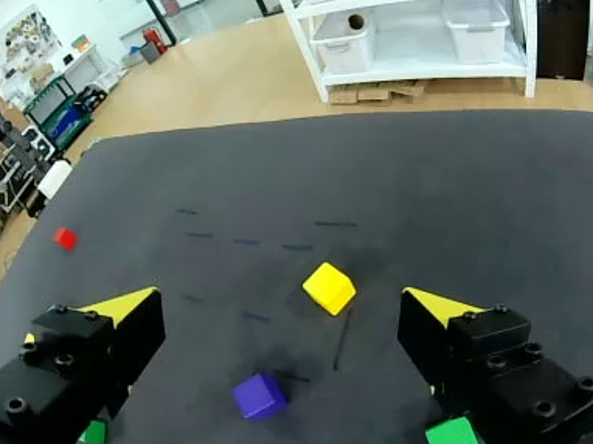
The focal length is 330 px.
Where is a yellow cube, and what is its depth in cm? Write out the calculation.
Pixel: (329, 286)
Edge pixels: (316, 302), (344, 275)
Span in the image = sqrt((344 - 316)**2 + (302 - 275)**2) = 39 px
True span ~ 3.3 cm
Distance = focal length * true span / span in the image = 330 * 3.3 / 39 = 27.9 cm
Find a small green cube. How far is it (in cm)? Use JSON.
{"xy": [449, 438], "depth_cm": 15.1}
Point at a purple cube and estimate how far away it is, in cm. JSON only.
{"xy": [260, 398], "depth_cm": 21.5}
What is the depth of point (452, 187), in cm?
31.6
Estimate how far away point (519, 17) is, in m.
1.19
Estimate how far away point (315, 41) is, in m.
1.51
